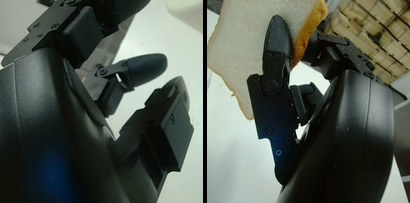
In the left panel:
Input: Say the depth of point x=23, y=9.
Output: Around 366.8 cm
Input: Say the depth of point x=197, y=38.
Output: Around 30.2 cm
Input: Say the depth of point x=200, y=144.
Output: Around 25.4 cm
